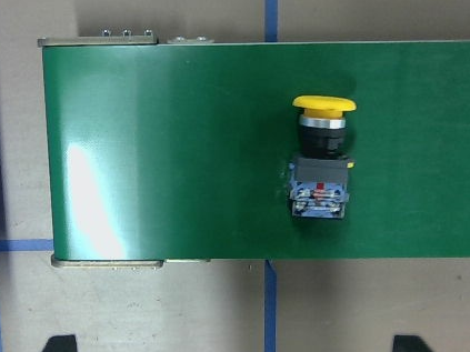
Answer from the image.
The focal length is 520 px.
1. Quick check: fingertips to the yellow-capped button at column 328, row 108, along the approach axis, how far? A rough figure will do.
19 cm
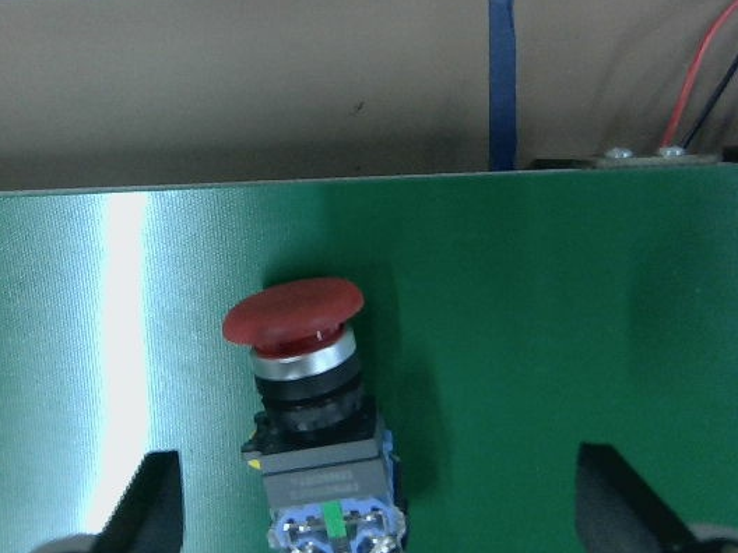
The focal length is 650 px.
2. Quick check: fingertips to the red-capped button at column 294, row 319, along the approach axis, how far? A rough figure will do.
2 cm
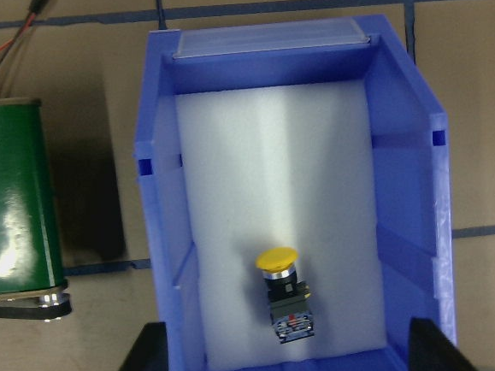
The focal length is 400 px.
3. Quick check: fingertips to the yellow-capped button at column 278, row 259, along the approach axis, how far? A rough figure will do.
19 cm
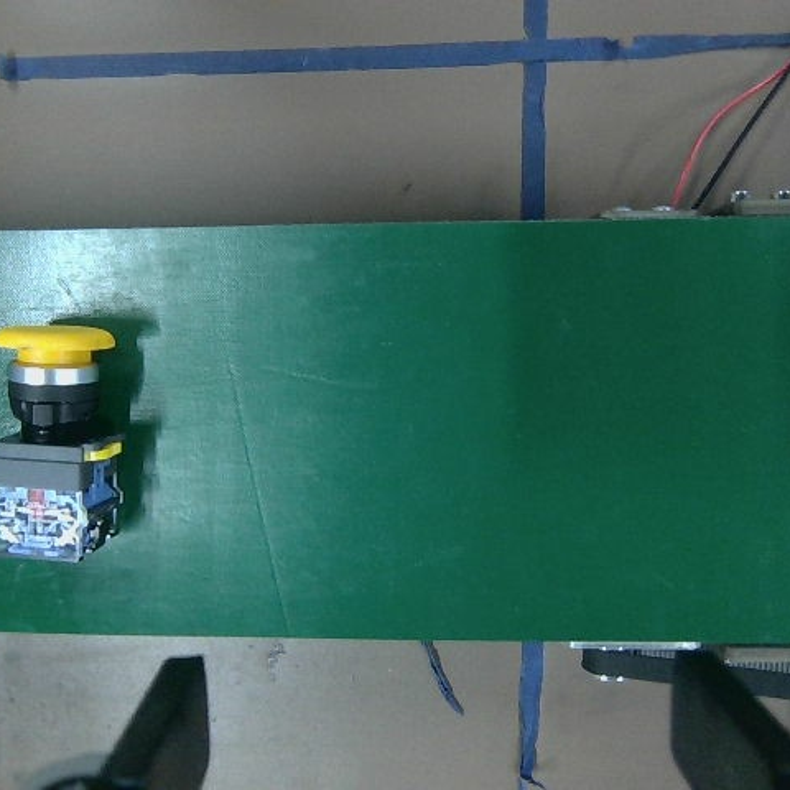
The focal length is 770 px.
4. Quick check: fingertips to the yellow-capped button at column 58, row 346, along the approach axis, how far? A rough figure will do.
11 cm
